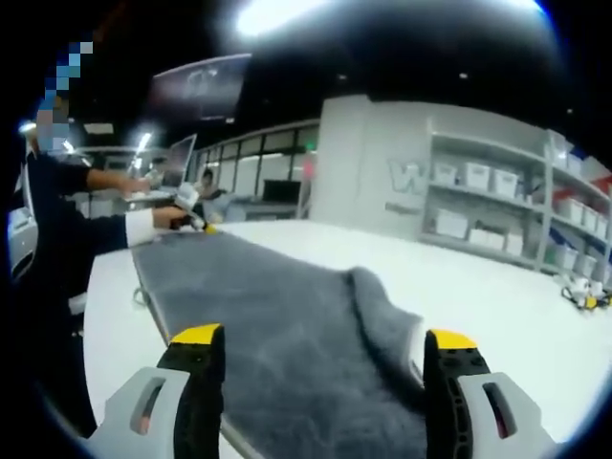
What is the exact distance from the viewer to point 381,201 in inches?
105.04

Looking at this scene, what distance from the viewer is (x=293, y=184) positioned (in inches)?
128.88

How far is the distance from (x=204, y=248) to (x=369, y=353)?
44.0cm

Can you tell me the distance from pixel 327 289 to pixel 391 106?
3.082m

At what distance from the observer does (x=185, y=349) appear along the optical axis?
2.91 inches

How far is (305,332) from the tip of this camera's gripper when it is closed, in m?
0.101

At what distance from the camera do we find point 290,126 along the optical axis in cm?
373.6

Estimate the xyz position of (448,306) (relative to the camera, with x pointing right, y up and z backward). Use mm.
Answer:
(233, -123, -297)

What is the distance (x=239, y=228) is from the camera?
78.1 cm

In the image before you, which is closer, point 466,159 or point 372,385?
point 372,385

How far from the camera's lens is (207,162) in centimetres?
550.6

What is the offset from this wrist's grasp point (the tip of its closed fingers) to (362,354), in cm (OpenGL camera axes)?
(3.4, -6.4, -5.4)

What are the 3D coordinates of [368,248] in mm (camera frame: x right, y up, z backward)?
(178, -35, -706)

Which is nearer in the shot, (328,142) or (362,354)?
(362,354)

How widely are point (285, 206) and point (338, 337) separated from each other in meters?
2.695

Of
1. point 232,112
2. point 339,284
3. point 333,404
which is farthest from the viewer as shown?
point 232,112

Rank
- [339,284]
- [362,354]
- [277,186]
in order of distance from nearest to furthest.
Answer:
[362,354] < [339,284] < [277,186]

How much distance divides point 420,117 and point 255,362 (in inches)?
122.96

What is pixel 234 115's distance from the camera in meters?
0.628

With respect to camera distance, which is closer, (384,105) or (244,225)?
(244,225)

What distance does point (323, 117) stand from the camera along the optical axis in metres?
2.795

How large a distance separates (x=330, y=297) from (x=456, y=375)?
252mm

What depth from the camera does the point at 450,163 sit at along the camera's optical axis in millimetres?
2077

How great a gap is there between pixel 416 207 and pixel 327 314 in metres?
2.566

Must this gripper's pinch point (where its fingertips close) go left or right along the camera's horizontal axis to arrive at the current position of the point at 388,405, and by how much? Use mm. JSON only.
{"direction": "right", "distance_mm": 45}

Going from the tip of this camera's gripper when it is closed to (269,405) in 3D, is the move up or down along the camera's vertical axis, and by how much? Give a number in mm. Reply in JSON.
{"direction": "down", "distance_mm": 69}

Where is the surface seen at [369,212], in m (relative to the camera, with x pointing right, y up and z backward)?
(0.716, 0.357, -2.764)
